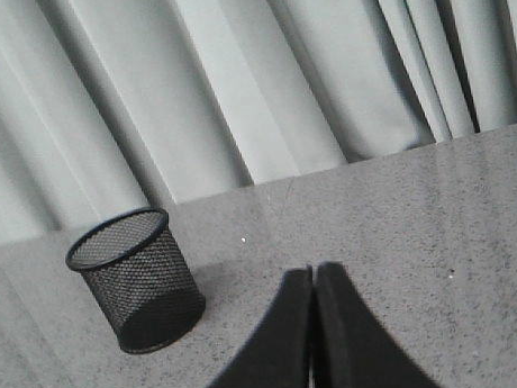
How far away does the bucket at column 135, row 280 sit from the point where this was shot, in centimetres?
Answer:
Approx. 44.7 centimetres
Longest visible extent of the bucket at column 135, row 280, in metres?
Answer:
Approx. 0.124 metres
